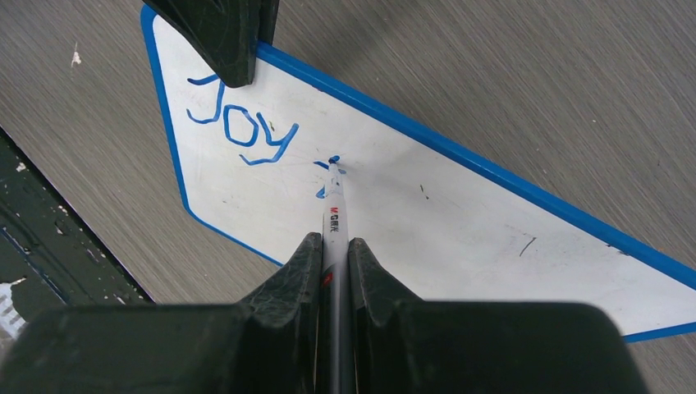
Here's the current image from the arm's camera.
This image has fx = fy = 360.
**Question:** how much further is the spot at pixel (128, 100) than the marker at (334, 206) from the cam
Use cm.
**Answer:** 18.5 cm

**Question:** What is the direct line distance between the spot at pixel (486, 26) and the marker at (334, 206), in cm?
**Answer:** 27.4 cm

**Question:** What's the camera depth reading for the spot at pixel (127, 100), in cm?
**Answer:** 33.3 cm

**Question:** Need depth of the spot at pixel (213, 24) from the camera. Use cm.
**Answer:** 13.6 cm

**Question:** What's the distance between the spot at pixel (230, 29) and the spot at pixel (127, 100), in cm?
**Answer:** 25.5 cm

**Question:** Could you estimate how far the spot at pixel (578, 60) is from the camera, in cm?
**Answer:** 32.3 cm

